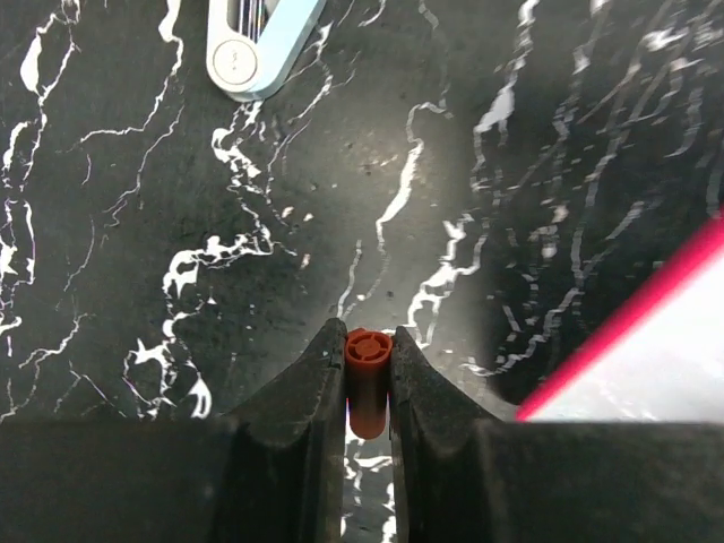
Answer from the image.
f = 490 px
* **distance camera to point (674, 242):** 28 centimetres
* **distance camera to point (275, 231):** 27 centimetres
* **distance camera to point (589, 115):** 27 centimetres
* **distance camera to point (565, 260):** 28 centimetres
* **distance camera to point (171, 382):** 28 centimetres
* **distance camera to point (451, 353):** 28 centimetres
